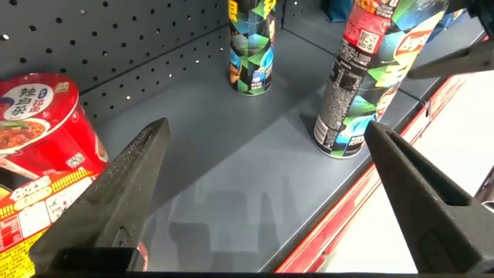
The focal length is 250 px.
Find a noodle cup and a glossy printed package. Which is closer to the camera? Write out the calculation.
Noodle cup: at (50, 143), depth ≈ 21.8 cm
Glossy printed package: at (390, 24), depth ≈ 19.1 cm
Comparison: 19.1 < 21.8
Answer: glossy printed package
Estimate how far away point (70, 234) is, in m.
0.068
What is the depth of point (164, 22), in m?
0.335
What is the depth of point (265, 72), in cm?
36.7
